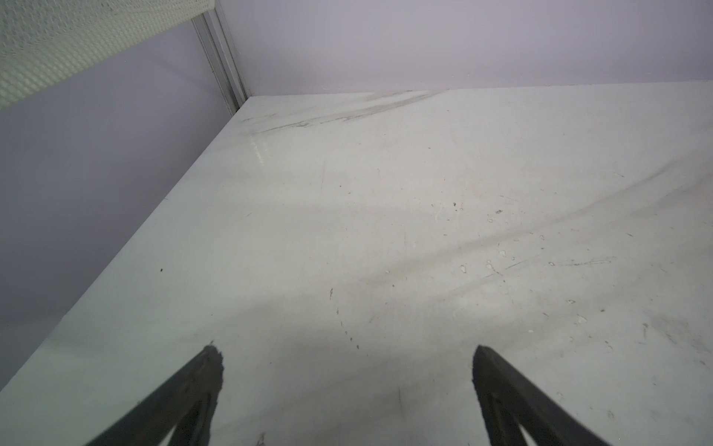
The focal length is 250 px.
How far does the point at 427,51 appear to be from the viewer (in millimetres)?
363

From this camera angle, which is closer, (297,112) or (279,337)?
(279,337)

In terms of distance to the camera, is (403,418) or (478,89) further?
(478,89)

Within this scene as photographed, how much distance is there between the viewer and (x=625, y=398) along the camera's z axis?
0.128 m

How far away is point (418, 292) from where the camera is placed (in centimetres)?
17.4

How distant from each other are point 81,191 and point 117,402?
186mm

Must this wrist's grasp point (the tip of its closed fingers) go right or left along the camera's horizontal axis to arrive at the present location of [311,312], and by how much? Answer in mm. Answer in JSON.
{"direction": "left", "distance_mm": 26}

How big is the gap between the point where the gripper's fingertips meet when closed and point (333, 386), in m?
0.063

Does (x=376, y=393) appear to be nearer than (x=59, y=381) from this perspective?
Yes

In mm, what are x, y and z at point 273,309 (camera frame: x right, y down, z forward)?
(-54, 59, 177)

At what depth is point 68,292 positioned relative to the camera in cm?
21.9

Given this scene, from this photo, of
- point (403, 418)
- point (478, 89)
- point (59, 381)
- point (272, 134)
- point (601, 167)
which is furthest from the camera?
point (478, 89)

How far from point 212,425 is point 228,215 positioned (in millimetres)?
158

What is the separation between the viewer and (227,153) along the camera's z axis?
0.314m

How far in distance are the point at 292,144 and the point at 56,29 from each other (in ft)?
0.683

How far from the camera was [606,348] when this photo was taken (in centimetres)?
14.2

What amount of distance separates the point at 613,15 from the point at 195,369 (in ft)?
1.661

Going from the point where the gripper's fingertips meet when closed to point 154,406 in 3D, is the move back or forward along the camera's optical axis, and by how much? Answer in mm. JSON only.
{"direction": "back", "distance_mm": 27}

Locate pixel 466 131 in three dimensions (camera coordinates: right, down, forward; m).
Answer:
(0.136, -0.096, 0.293)

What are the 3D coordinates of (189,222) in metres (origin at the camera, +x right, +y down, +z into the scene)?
(-0.154, 0.002, 0.242)

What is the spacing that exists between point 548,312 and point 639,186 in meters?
0.158

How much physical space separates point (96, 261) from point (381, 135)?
31.8cm

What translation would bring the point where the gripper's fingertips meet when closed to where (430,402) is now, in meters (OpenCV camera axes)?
(0.044, 0.041, 0.041)

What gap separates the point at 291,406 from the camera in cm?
14.0

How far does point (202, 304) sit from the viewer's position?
18.5 centimetres

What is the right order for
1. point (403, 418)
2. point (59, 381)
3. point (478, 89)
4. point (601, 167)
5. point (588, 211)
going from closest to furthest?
1. point (403, 418)
2. point (59, 381)
3. point (588, 211)
4. point (601, 167)
5. point (478, 89)

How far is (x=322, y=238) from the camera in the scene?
21.3cm
